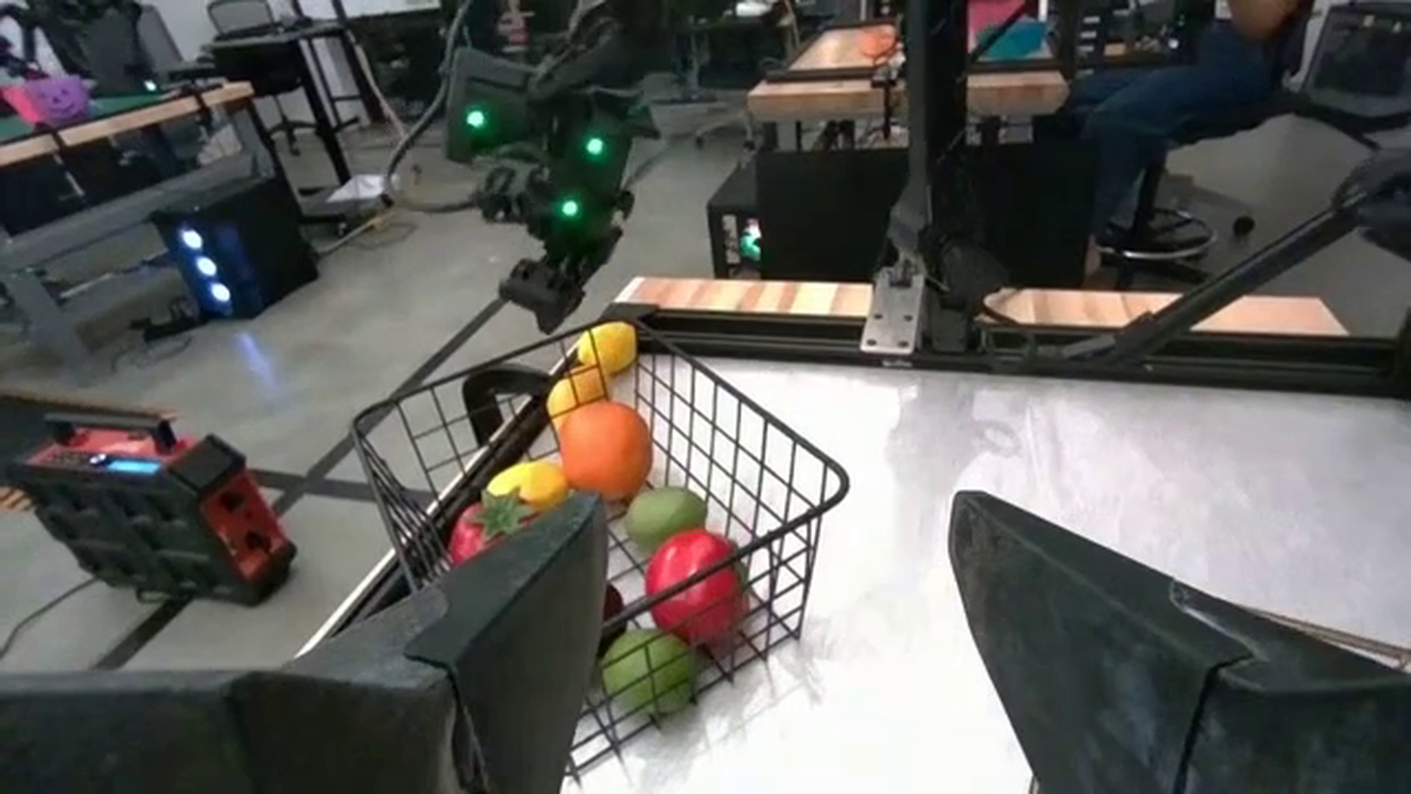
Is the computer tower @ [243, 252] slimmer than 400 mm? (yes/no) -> No.
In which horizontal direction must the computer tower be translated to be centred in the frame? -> Right.
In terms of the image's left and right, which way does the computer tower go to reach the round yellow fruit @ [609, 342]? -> Right.
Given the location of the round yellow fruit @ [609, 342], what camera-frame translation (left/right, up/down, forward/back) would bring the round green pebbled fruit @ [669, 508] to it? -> Left 72 mm / up 131 mm / forward 220 mm.
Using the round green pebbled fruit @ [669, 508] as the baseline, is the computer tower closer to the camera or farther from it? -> Farther.
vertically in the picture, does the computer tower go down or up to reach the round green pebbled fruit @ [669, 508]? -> Down.
